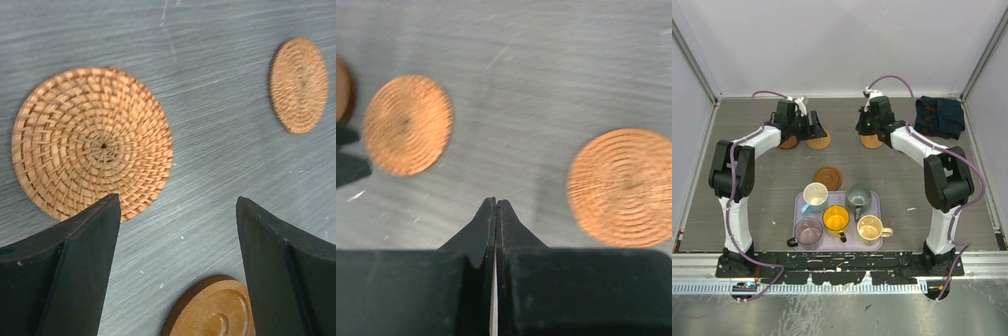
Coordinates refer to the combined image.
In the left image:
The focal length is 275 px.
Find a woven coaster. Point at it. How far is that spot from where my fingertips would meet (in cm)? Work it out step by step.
Where the fingertips would meet: at (177, 200), depth ≈ 14.9 cm
Woven coaster: at (91, 144), depth ≈ 17.8 cm
Forward = object depth - fingertip depth = 17.8 - 14.9 = 2.9 cm
Right of the fingertips ≈ -5.6 cm
Down from the fingertips ≈ -3.4 cm
Distance = √(forward² + right² + down²) = √(2.9² + (-5.6)² + (-3.4)²) = 7.2 cm
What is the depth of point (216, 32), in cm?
23.0
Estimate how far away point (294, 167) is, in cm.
30.8
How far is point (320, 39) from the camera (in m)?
0.312
